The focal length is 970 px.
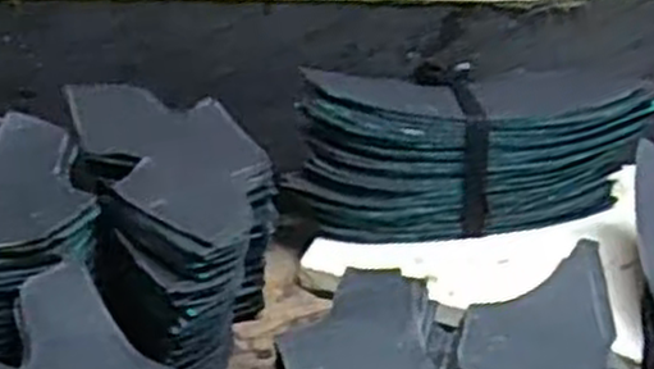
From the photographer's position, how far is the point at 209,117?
2.025ft

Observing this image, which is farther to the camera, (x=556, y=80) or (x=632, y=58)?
(x=632, y=58)

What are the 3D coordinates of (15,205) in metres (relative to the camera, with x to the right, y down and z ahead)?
(-0.175, 0.012, 0.546)

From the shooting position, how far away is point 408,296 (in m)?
0.56

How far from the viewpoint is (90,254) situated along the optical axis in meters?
0.55

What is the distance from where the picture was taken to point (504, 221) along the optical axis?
0.68 m

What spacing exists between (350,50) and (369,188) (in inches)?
4.59

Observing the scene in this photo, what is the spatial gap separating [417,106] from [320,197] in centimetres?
8.9

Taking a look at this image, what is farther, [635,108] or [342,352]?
[635,108]

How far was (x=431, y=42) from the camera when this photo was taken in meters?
0.70

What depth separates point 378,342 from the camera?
0.53 metres

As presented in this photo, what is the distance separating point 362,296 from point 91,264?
0.508 feet

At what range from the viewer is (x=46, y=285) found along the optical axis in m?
0.52

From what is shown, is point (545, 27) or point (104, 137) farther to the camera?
point (545, 27)

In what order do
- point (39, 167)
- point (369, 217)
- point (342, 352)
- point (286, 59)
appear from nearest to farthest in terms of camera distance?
1. point (342, 352)
2. point (39, 167)
3. point (369, 217)
4. point (286, 59)

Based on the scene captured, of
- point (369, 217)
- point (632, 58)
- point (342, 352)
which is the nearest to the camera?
point (342, 352)

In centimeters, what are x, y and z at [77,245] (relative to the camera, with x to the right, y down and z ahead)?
(-14.0, 3.4, 54.4)

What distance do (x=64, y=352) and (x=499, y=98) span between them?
315 millimetres

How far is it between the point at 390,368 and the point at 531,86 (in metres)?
0.22

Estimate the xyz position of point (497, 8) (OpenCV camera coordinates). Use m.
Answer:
(0.123, -0.127, 0.699)

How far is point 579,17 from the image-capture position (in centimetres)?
71.8

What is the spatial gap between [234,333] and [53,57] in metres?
0.23

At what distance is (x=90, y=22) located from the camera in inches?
26.42
